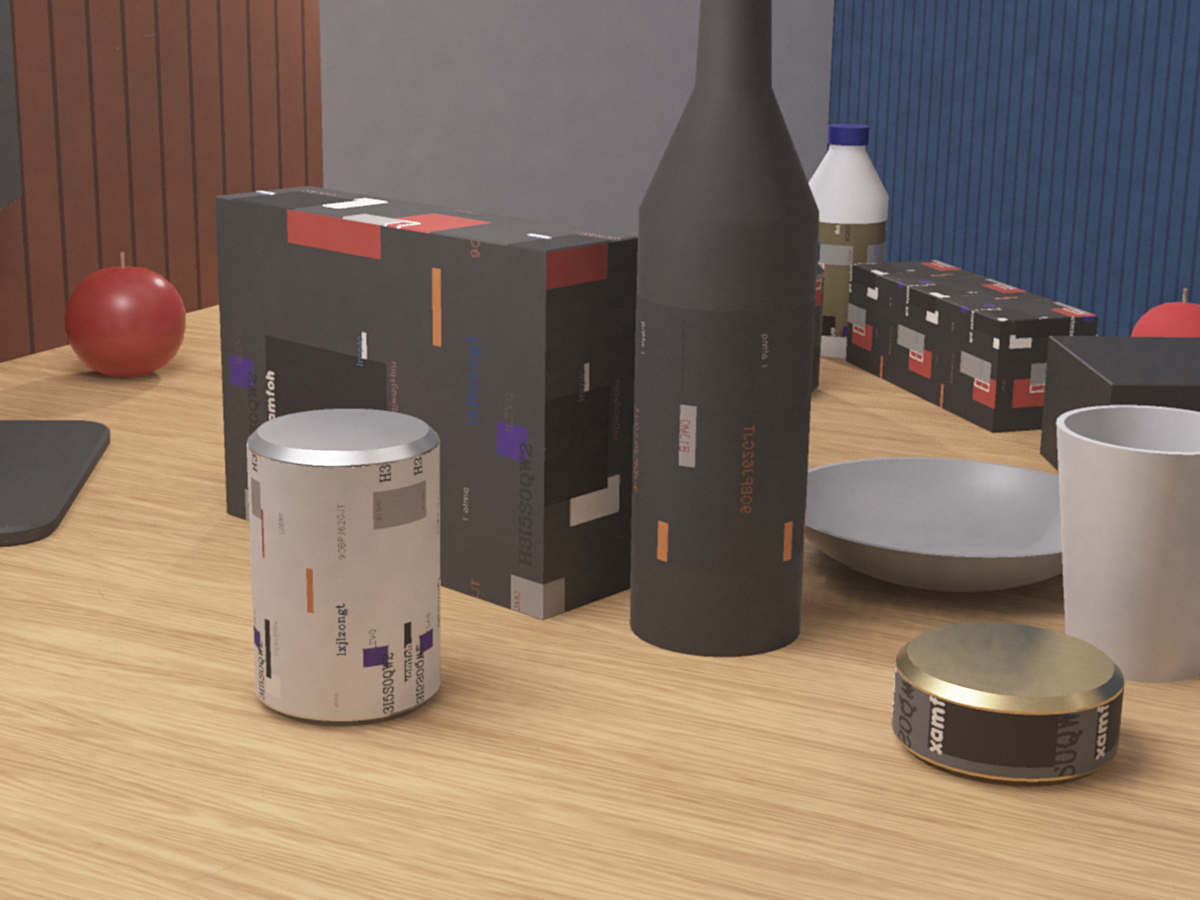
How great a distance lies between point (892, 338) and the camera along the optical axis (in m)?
1.31

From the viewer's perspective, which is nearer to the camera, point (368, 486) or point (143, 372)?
point (368, 486)

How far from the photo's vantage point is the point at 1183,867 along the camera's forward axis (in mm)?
635

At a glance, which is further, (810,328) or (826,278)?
(826,278)

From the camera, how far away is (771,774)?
701mm

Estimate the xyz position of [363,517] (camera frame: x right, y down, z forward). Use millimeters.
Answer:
(-88, 25, 712)

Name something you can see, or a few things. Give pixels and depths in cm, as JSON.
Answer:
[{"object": "bowl", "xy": [937, 521], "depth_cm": 98.5}, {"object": "box", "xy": [958, 339], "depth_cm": 122.1}]

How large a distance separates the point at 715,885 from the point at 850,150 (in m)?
0.85

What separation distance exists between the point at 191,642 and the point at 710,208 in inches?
11.39

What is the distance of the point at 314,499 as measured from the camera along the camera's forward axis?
27.89 inches

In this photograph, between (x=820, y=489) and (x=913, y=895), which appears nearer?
(x=913, y=895)

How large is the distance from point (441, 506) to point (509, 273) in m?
0.12

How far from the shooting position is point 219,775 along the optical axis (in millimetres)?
692

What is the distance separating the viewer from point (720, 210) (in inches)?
30.13

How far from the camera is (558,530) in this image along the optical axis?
2.783ft

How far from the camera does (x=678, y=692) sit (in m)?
0.78

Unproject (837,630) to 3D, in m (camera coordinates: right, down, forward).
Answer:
(0.106, 0.080, 0.847)

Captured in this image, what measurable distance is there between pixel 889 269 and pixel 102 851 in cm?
84.2
